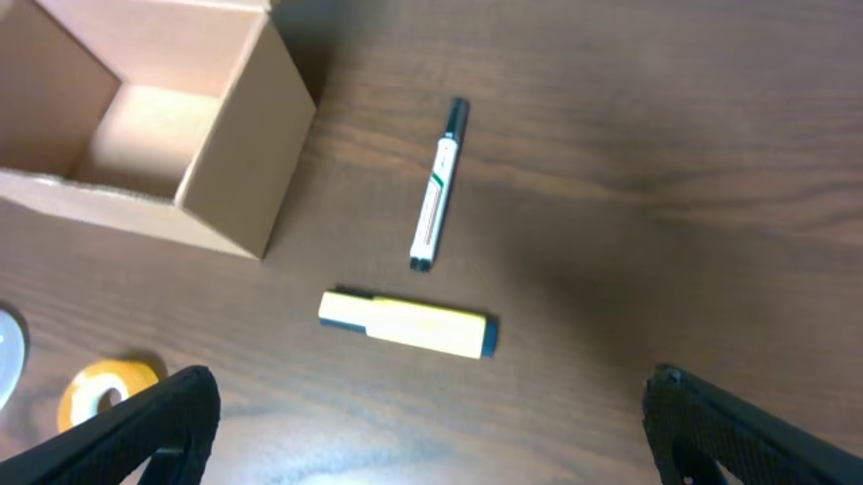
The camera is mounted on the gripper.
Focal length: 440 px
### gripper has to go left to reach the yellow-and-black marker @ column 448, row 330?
Nope

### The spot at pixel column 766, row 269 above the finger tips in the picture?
Yep

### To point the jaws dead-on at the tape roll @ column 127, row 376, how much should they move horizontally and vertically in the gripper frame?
19.9 cm left and 12.9 cm down

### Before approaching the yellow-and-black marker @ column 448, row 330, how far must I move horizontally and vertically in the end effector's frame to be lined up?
1.2 cm right and 9.6 cm down

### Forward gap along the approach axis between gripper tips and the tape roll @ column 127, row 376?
14.9 cm

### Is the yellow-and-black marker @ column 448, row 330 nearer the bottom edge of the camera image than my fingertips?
Nope

